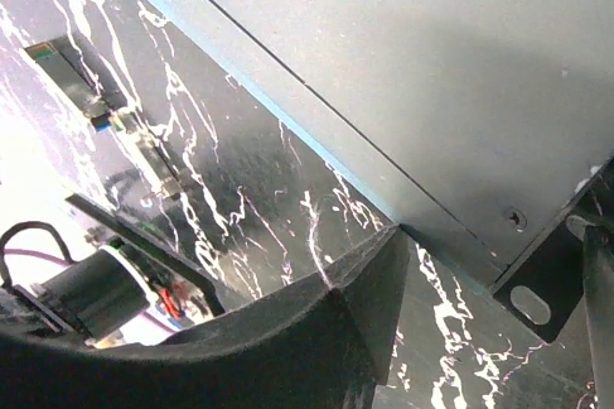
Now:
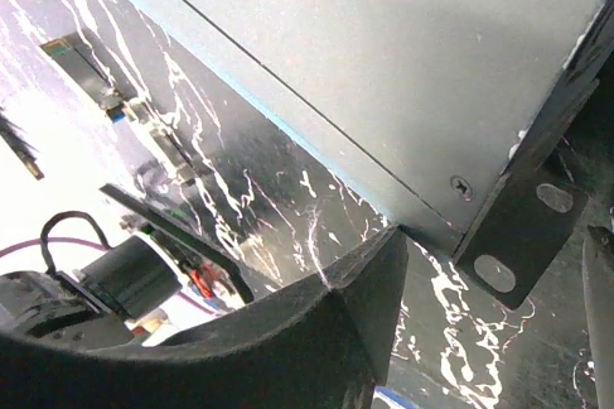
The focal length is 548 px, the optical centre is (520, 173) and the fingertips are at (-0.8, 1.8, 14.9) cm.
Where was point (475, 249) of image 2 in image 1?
[515, 280]
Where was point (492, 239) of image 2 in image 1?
[533, 271]
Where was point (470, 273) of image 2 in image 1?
[507, 303]
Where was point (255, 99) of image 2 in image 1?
[286, 115]
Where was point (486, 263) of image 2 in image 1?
[521, 294]
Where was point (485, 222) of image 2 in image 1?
[533, 255]
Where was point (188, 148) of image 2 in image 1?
[176, 161]
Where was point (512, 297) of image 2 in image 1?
[548, 330]
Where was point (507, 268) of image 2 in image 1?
[542, 300]
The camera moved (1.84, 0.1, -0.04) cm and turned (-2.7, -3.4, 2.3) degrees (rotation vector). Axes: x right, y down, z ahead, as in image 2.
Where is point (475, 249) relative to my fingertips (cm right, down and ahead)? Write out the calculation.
Match in image 1: (515, 280)
Lens distortion: small
Without the rotation = (515, 280) rotated by (2.7, 3.4, -2.3) degrees = (551, 253)
Parallax in x = 551 - 475 = 76 px
Pixels from centre = 551 - 520 = 31 px
Depth = (focal length * move right - pixels from centre * move ahead) / parallax = (548 * 1.84 - 31 * (-0.04)) / 76 = (1008.32 - (-1.24)) / 76 = 1009.56 / 76 = 13.3 cm
Right of the camera = (x - centre x) * depth / focal length = (475 - 520) * 13.3 / 548 = -1.1 cm
Down from the camera = (y - centre y) * depth / focal length = (249 - 173) * 13.3 / 548 = 1.8 cm
From the fingertips = (right, down, depth) - fingertips = (-1.1, 1.8, 13.3) - (-0.8, 1.8, 14.9) = (-0.3, 0.0, -1.6) cm
Between the fingers? maybe
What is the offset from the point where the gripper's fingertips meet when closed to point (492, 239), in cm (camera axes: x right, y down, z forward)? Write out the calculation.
Match in image 1: (533, 271)
Lens distortion: small
Without the rotation = (533, 271) rotated by (2.7, 3.4, -2.3) degrees = (569, 244)
Parallax in x = 569 - 492 = 77 px
Pixels from centre = 569 - 520 = 49 px
Depth = (focal length * move right - pixels from centre * move ahead) / parallax = (548 * 1.84 - 49 * (-0.04)) / 77 = (1008.32 - (-1.96)) / 77 = 1010.28 / 77 = 13.1 cm
Right of the camera = (x - centre x) * depth / focal length = (492 - 520) * 13.1 / 548 = -0.7 cm
Down from the camera = (y - centre y) * depth / focal length = (239 - 173) * 13.1 / 548 = 1.6 cm
From the fingertips = (right, down, depth) - fingertips = (-0.7, 1.6, 13.1) - (-0.8, 1.8, 14.9) = (0.1, -0.2, -1.8) cm
Between the fingers? maybe
